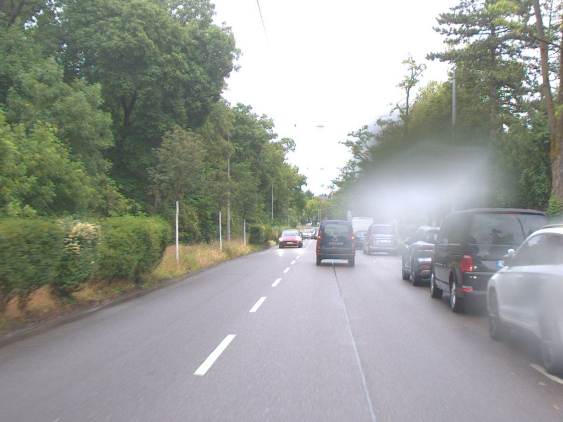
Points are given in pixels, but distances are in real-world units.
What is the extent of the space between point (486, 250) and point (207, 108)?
34494 mm

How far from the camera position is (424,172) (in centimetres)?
5488

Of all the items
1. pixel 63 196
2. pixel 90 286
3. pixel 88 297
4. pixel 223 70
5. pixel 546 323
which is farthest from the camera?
pixel 223 70

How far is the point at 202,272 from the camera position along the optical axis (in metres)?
26.0

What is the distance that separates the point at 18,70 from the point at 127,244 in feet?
68.2

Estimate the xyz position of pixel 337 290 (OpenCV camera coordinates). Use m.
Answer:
(1.36, 1.86, 18.01)

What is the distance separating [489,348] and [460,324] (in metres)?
2.28

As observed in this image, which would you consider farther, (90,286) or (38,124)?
(38,124)

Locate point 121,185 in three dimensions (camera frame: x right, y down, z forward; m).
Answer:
(-9.50, -1.46, 45.26)

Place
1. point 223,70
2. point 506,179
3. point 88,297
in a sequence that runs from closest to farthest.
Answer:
point 88,297 < point 506,179 < point 223,70

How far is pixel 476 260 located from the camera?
13.4 m

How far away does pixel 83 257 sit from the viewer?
47.4 feet

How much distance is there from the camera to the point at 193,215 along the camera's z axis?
60234 millimetres

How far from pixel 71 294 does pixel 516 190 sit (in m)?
18.8

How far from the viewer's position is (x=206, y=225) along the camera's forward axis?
69618 mm

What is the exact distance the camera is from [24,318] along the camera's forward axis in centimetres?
1236

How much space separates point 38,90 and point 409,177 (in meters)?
35.4

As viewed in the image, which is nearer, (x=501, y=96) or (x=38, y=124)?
(x=38, y=124)

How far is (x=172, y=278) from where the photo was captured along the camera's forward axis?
76.4 feet

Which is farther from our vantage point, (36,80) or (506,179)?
(36,80)

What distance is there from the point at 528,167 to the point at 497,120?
13.1 meters

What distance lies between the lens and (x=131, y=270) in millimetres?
18000

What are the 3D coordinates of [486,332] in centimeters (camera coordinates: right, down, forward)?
(313, 177, 1106)
